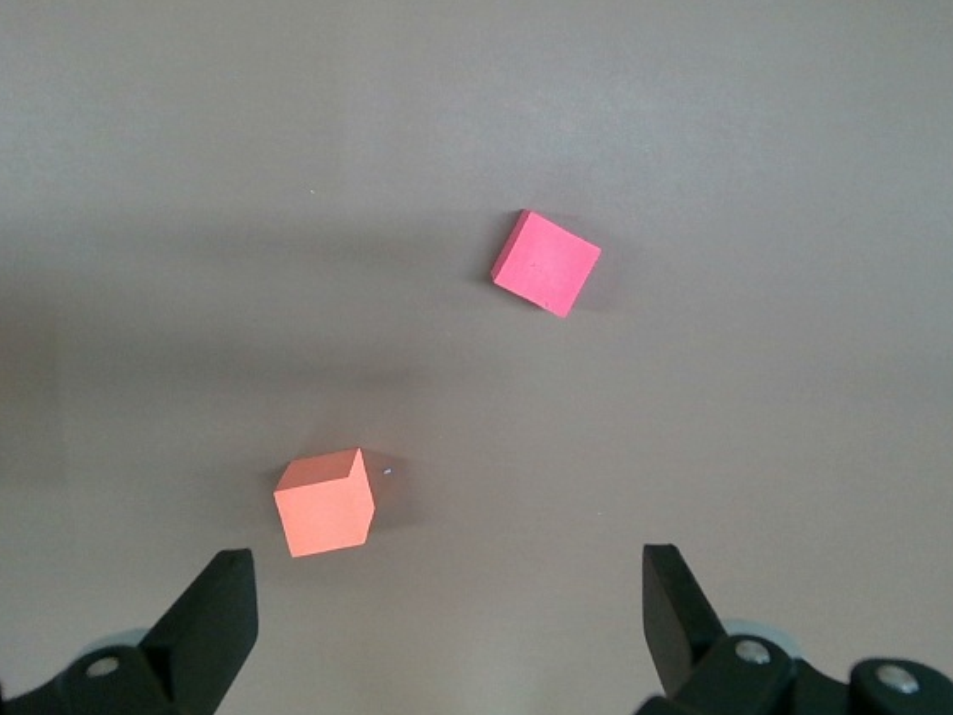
Calling sorted(objects, key=lambda o: o.y) on pixel coordinates with y pointing down, which is first, the orange cube at (x=323, y=503) or the red block at (x=544, y=264)? the red block
So that the arms' paths don't cross, which object should the left-hand arm in the image handle, the orange cube at (x=323, y=503) or the red block at (x=544, y=264)? the orange cube
Seen from the camera, does reaching the orange cube at (x=323, y=503) from its right put the hand between the red block at (x=544, y=264) and the orange cube at (x=323, y=503)? yes
Suppose the photo is turned upside down. Does the orange cube at (x=323, y=503) end up nearer the top than the red block at (x=544, y=264)? yes
